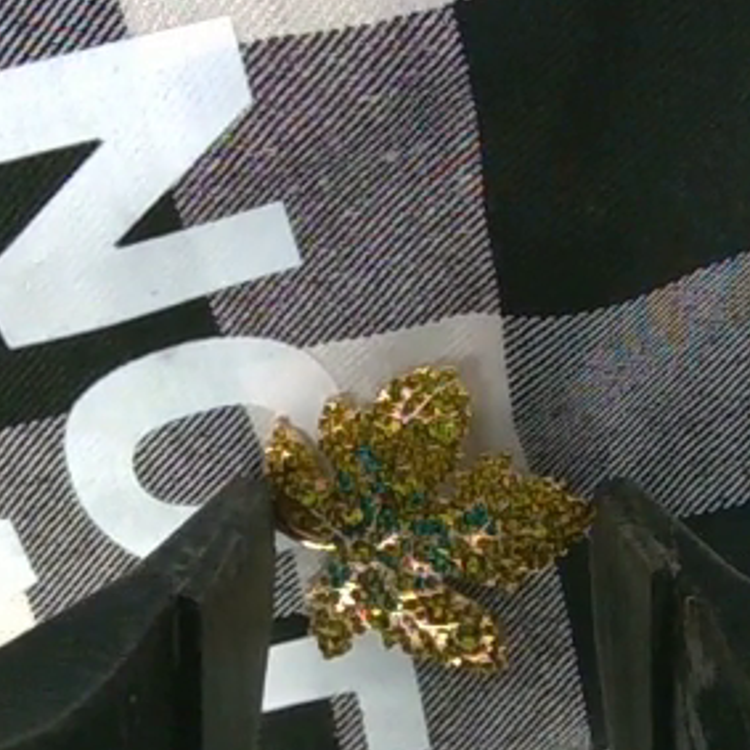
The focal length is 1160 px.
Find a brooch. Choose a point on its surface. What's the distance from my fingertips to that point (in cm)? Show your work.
Where the fingertips would meet: at (433, 502), depth ~ 15.0 cm
Brooch: at (420, 515), depth ~ 14.0 cm
Ahead = object depth - fingertip depth = 14.0 - 15.0 = -1.0 cm
Right of the fingertips ~ -0.2 cm
Down from the fingertips ~ 0.1 cm
Total distance = sqrt(ahead**2 + right**2 + down**2) = sqrt((-1.0)**2 + (-0.2)**2 + 0.1**2) = 1.0 cm
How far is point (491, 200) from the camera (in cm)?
12.7
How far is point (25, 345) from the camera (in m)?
0.137
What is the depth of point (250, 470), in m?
0.144
